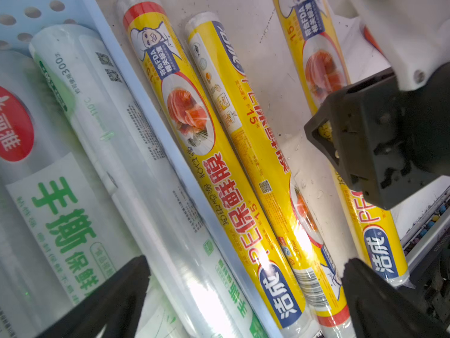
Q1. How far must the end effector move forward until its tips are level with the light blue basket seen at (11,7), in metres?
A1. 0.089 m

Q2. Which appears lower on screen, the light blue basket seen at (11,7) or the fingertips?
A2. the fingertips

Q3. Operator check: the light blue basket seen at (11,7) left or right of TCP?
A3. left

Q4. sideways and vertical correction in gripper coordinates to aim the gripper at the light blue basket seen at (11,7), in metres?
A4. left: 0.149 m, up: 0.108 m

